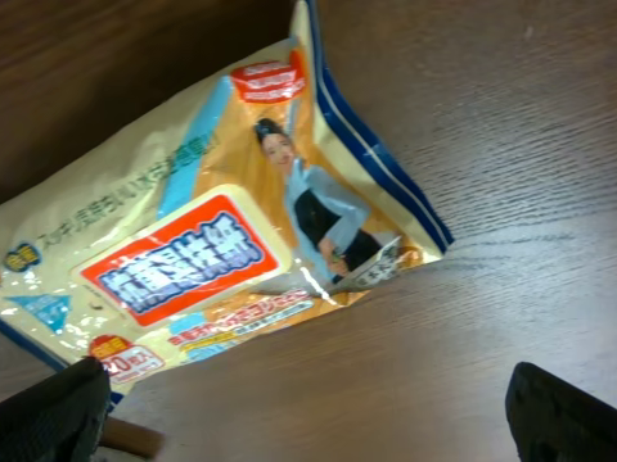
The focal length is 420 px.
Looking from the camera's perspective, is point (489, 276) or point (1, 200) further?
point (489, 276)

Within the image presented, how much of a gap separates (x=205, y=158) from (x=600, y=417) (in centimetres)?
13.5

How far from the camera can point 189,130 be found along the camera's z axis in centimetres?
15.2

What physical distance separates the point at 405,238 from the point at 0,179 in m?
0.194

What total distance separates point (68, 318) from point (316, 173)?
0.446ft

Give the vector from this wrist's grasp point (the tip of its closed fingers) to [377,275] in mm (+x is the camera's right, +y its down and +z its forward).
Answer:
(31, -15, 90)

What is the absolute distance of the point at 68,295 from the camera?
0.613 ft

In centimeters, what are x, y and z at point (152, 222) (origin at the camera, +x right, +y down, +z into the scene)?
(-6.2, -0.3, 16.5)

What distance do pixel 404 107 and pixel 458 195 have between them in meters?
0.056

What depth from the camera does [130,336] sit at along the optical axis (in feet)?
0.662

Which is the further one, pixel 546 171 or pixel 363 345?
pixel 363 345

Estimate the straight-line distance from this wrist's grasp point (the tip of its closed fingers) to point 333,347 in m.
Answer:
0.169

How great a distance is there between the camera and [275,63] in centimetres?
14.7

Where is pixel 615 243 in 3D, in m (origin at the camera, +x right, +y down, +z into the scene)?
(0.172, 0.007, 0.232)

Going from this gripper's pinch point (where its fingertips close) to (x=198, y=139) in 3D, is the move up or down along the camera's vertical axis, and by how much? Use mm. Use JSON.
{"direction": "up", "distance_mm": 68}

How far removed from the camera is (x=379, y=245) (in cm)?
17.8

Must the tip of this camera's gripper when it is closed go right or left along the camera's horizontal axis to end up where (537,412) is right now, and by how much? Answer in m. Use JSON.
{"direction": "right", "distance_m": 0.047}

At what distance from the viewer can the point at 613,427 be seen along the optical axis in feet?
0.213

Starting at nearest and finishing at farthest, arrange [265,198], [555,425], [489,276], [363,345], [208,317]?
[555,425] < [265,198] < [208,317] < [489,276] < [363,345]

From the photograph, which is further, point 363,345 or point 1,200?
point 363,345

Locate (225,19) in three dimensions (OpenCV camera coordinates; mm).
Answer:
(-34, -88, 172)

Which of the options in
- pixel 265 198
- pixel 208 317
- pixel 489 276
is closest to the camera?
pixel 265 198

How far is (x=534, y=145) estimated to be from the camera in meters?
0.203

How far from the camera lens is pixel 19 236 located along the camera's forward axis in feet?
0.584

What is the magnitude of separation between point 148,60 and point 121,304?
109 mm

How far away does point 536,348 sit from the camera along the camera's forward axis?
26.8 cm

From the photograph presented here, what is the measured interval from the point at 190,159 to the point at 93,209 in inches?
1.86
